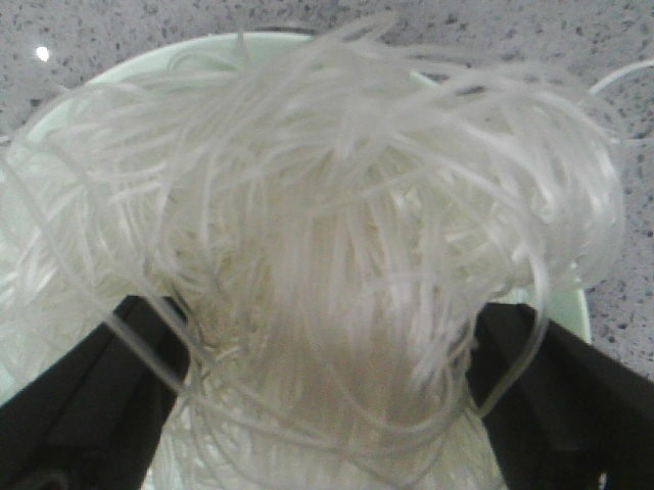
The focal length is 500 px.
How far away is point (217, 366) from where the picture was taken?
103 mm

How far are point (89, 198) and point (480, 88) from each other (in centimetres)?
10.6

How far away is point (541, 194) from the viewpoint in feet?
0.382

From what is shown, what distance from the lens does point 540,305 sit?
97 millimetres

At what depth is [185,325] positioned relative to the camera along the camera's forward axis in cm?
10.1

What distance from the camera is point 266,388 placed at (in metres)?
0.101

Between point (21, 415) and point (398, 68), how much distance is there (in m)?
0.109

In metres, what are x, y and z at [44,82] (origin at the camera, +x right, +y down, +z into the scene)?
(-0.098, -0.048, 0.174)

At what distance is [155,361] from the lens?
0.288 ft

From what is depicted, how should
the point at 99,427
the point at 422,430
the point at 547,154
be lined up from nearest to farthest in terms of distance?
the point at 99,427 < the point at 422,430 < the point at 547,154

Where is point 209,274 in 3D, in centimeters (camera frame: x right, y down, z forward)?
(-2.5, 1.1, 10.7)

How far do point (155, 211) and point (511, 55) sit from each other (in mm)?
120

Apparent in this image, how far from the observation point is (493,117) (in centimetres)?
12.0

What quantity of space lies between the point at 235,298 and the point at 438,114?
0.200ft

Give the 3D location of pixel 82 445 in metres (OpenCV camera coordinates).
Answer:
(-0.033, 0.030, 0.069)

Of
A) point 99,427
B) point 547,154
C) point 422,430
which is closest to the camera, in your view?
point 99,427

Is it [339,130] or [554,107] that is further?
[554,107]

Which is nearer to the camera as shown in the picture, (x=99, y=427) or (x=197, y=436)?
(x=99, y=427)

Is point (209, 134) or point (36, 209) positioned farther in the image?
point (36, 209)

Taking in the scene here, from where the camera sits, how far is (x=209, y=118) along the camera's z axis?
119 millimetres

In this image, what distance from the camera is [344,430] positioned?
100 millimetres

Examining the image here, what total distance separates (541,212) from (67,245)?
11.8 centimetres

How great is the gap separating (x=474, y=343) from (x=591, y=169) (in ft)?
0.220
